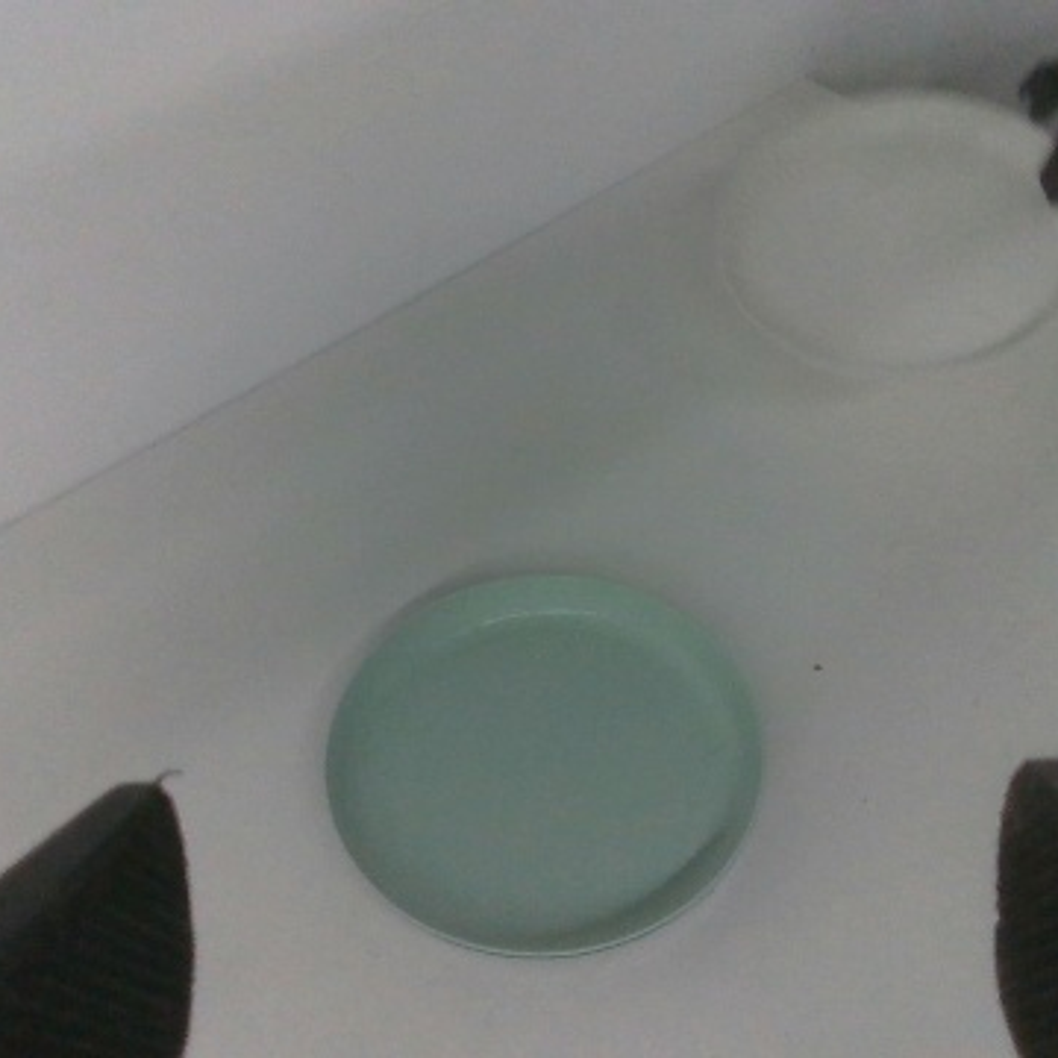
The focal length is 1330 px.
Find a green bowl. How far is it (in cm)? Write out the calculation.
Pixel: (545, 724)
Endpoints: (327, 765), (759, 765)
Apparent span = 759 - 327 = 432 px
Real span ≈ 18.5 cm
Depth = focal length × real span / apparent span = 1330 × 18.5 / 432 = 57.0 cm
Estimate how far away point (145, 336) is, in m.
0.68
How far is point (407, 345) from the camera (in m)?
0.76
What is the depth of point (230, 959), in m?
0.53
